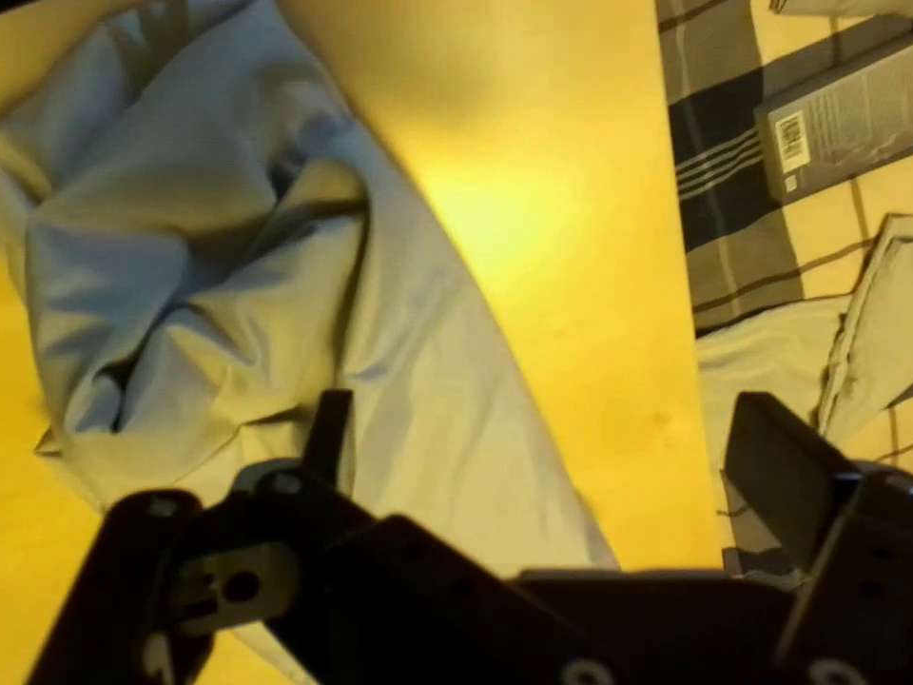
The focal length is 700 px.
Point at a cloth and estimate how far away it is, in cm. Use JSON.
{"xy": [221, 209], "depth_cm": 26.1}
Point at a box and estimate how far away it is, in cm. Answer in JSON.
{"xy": [853, 118], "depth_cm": 70.9}
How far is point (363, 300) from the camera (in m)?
0.274
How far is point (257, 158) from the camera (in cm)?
25.7
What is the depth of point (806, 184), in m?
0.737
